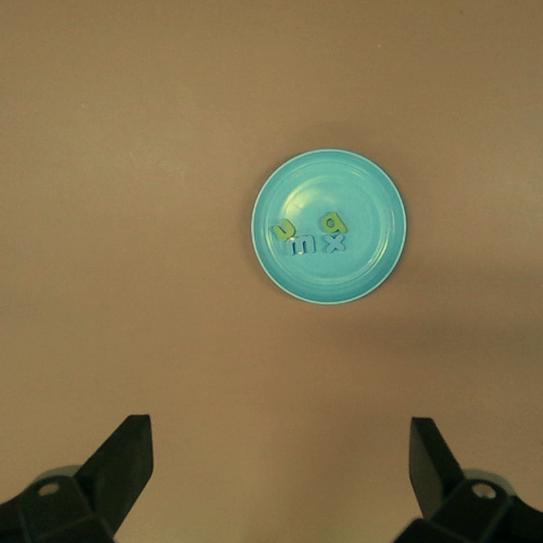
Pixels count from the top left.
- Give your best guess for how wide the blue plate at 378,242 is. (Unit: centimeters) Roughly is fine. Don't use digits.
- Twenty centimetres.
